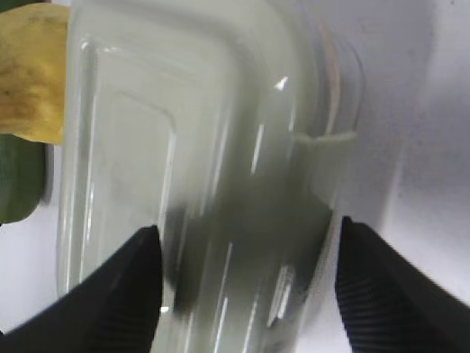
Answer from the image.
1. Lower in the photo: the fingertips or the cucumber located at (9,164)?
The fingertips are lower in the photo.
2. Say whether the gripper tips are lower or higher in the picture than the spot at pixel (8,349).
In the picture, the gripper tips appear higher than the spot at pixel (8,349).
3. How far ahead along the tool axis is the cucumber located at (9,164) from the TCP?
16.0cm.
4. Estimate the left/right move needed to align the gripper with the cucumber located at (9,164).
14.9cm to the left, more or less.
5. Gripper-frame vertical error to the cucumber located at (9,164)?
You'd move 4.6cm down.
